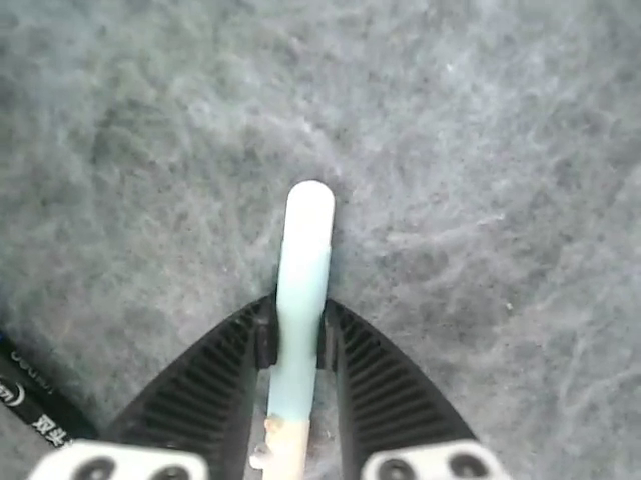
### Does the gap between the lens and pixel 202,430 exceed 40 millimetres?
Yep.

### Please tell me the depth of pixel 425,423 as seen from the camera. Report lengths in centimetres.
8.7

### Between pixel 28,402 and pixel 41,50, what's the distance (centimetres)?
8.9

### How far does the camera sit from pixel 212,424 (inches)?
3.4

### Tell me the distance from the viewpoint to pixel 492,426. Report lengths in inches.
5.4

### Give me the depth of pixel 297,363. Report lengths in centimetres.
11.9

